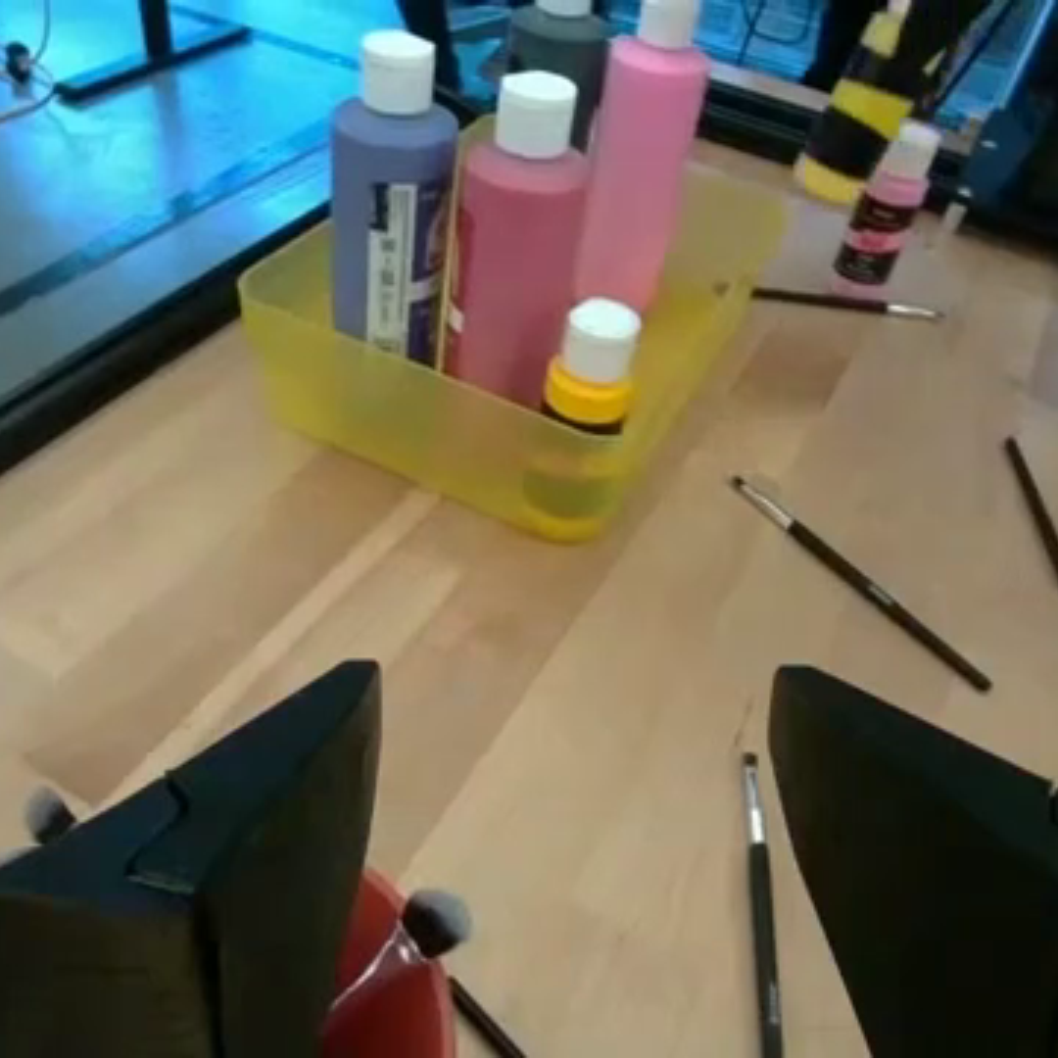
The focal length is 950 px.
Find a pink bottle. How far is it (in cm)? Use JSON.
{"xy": [642, 130], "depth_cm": 45.9}
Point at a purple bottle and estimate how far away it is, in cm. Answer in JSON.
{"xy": [395, 130], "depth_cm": 35.6}
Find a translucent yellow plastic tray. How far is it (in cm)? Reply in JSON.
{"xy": [545, 474], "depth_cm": 37.9}
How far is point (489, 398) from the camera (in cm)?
36.3
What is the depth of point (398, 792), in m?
0.318
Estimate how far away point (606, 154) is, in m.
0.474
